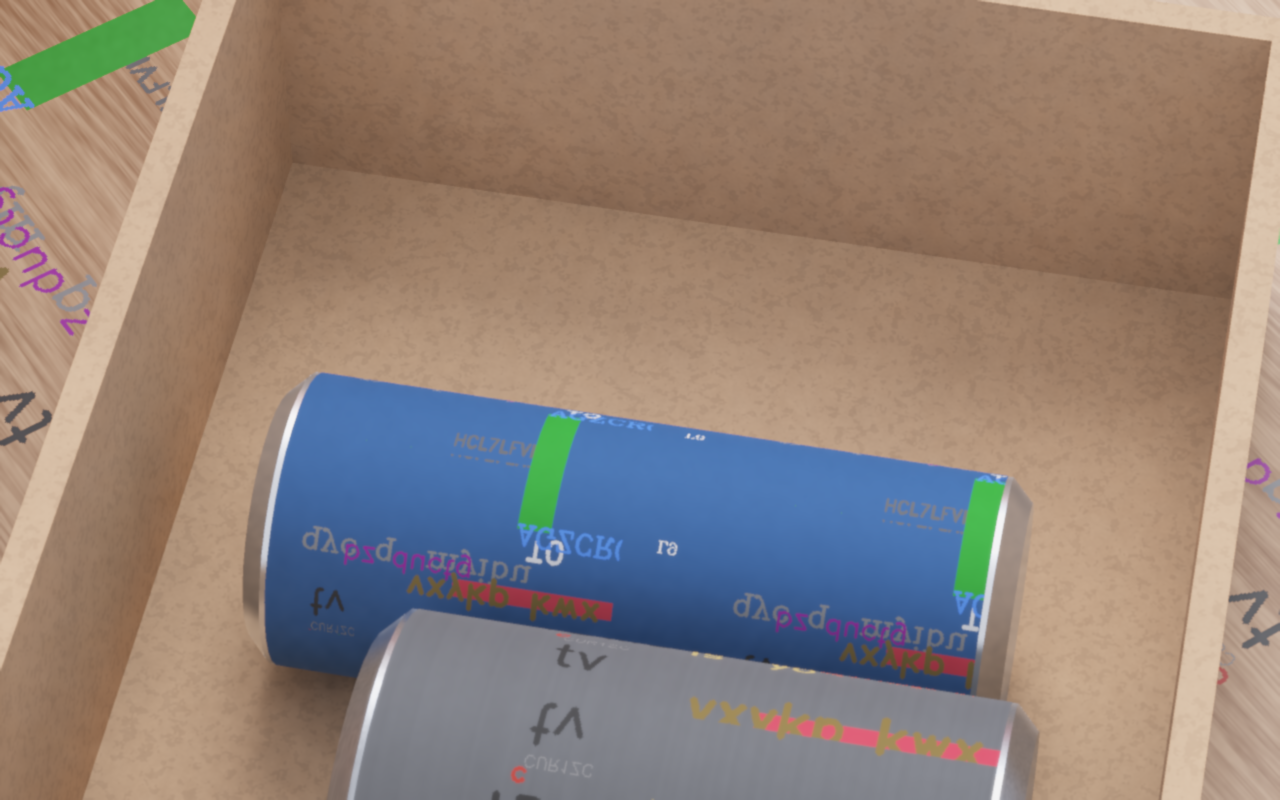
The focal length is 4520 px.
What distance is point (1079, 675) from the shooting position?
2.696ft

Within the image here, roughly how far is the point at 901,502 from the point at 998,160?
4.19 inches

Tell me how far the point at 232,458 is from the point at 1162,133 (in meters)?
0.18

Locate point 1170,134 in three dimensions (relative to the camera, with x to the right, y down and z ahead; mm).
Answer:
(100, -50, 848)

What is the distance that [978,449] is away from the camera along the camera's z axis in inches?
33.67

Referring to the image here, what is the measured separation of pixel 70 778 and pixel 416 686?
92 mm

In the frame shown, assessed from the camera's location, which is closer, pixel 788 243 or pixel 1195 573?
pixel 1195 573

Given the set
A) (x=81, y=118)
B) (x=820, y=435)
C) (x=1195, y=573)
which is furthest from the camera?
(x=81, y=118)

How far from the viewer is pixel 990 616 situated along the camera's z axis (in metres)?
0.77

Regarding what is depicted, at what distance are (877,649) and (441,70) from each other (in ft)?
0.55

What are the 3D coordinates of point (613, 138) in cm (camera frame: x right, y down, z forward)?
(-0.5, -5.1, 87.8)

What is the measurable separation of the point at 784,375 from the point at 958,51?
0.07 meters

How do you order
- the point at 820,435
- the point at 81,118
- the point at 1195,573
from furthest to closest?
the point at 81,118, the point at 820,435, the point at 1195,573

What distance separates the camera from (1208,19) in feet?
2.71

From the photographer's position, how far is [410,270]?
884 millimetres

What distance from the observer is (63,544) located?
0.76 m

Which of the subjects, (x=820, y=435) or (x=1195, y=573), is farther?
(x=820, y=435)

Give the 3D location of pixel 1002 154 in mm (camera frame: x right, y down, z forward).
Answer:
(69, -47, 860)

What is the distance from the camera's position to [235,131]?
33.31 inches

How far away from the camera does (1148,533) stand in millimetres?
842

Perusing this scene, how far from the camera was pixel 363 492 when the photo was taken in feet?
2.57

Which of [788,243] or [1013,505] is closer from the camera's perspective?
[1013,505]

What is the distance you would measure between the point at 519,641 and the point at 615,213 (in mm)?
171
